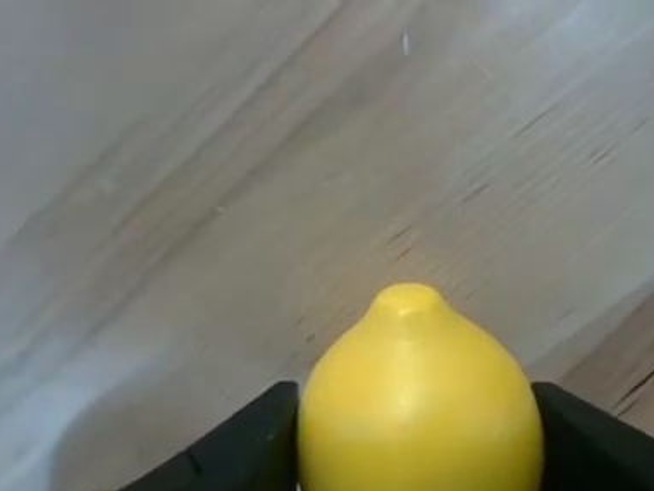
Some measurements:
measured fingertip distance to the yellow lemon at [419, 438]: 26 millimeters.
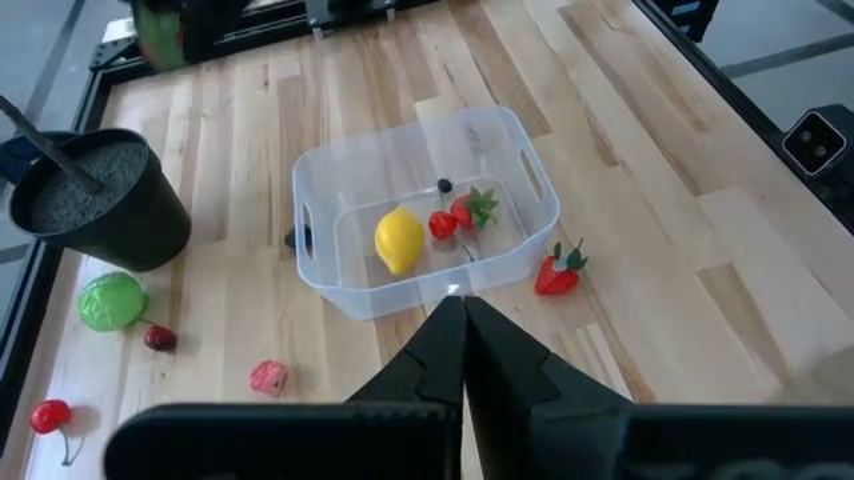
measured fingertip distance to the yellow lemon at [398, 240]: 252 millimeters.
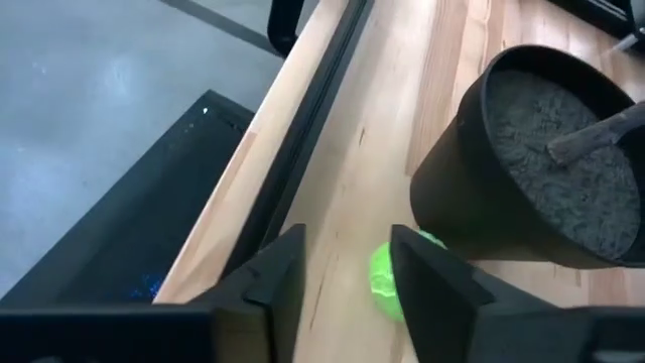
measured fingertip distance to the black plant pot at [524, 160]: 104 millimeters.
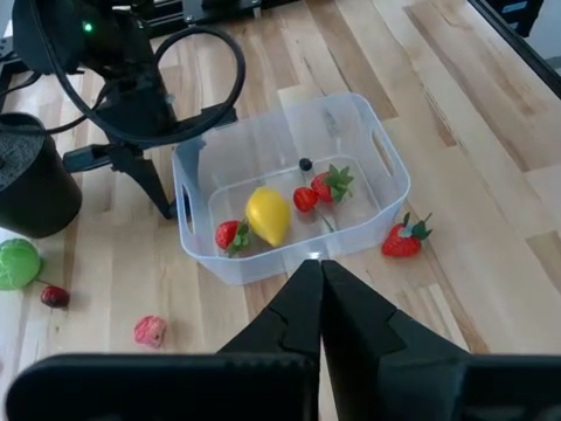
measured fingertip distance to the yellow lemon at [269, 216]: 251 millimeters.
